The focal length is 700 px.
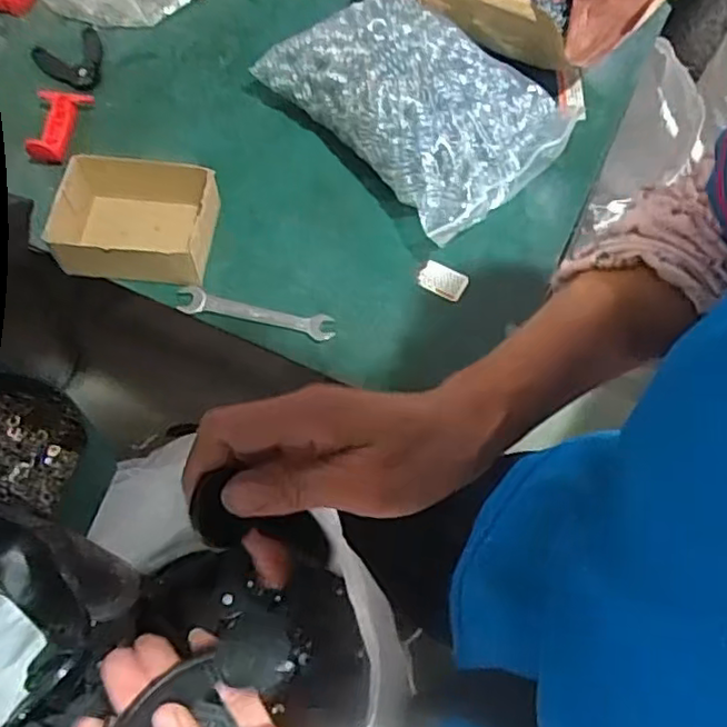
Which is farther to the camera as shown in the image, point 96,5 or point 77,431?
point 96,5

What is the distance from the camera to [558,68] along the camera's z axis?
69.4 cm

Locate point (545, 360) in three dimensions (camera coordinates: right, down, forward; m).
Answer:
(0.080, -0.001, 0.306)

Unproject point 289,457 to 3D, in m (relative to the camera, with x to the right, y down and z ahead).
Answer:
(-0.030, 0.038, 0.283)

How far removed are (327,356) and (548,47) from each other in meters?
0.37

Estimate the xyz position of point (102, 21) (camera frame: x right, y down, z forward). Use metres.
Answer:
(-0.266, -0.349, 0.709)

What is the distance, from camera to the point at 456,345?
606 mm

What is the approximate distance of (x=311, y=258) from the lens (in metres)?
0.62

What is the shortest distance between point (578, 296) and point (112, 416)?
115.7cm

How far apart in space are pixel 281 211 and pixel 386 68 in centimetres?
15.6

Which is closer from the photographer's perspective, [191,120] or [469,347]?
[469,347]

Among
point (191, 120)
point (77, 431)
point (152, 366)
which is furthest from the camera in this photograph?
point (152, 366)

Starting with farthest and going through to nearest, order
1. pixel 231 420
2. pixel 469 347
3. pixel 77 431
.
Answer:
pixel 469 347 → pixel 77 431 → pixel 231 420

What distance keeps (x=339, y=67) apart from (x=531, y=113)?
0.18 m

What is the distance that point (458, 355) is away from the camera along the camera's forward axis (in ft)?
1.98

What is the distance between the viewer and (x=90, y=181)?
1.939 feet

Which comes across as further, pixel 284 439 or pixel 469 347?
pixel 469 347

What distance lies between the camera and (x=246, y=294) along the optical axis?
0.60 m

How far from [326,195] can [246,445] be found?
42.3 centimetres

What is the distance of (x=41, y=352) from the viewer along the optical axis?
1301 mm

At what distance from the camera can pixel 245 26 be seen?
0.72m

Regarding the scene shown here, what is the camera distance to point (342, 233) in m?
0.63

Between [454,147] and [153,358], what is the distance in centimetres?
87.8
